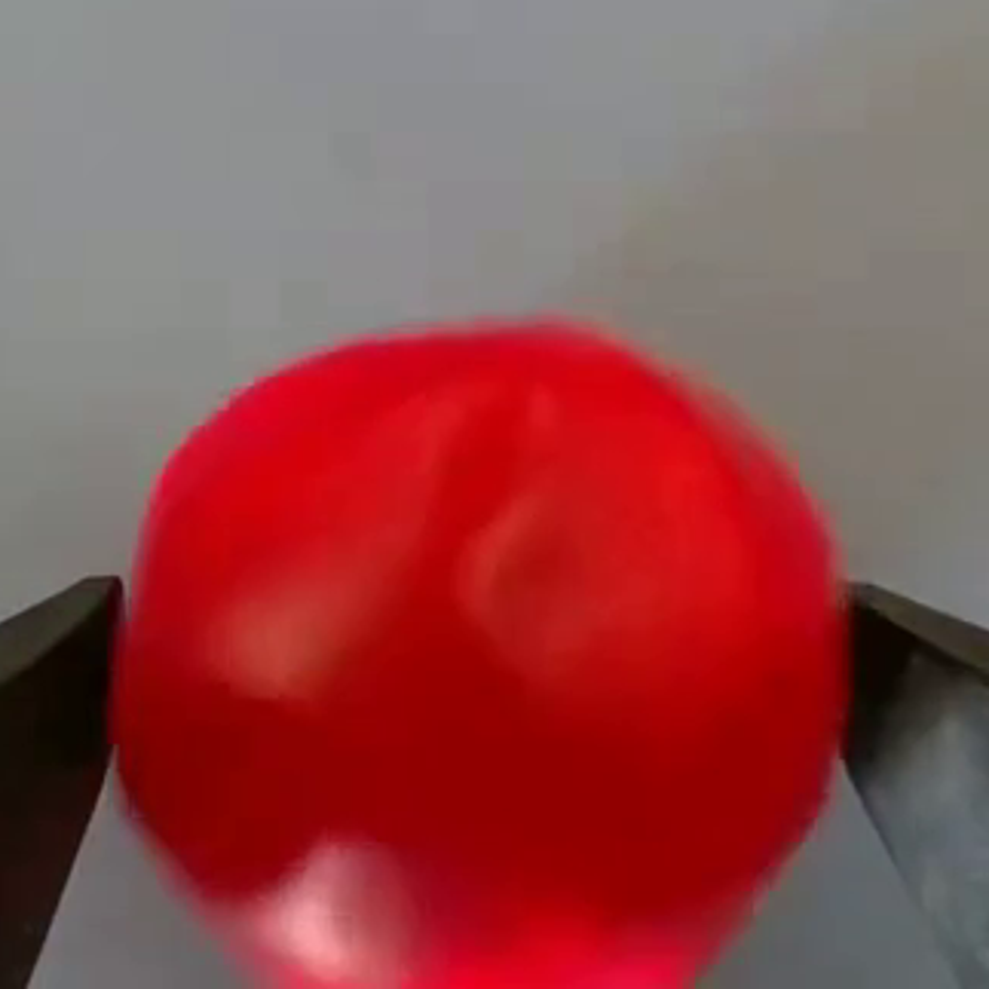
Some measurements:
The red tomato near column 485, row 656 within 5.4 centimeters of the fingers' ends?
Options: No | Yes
Yes

